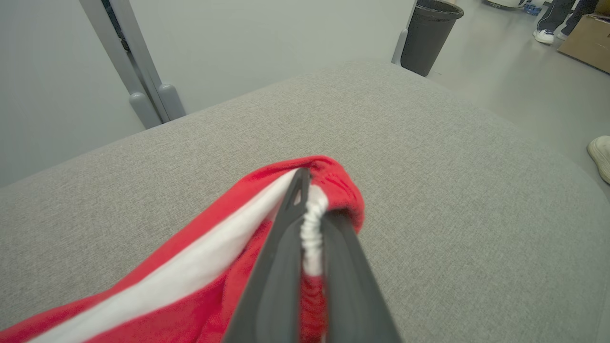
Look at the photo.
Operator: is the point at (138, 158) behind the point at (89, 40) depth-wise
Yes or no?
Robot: no
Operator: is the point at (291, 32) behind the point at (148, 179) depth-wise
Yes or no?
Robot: yes
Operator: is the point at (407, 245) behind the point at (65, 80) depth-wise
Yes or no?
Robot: no
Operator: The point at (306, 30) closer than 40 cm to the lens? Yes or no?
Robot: no
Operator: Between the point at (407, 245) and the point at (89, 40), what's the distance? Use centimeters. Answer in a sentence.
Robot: Measured point to point, the point at (407, 245) and the point at (89, 40) are 65.8 cm apart.
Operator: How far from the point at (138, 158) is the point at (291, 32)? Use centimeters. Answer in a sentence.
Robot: The vector from the point at (291, 32) to the point at (138, 158) has a length of 61.9 cm.
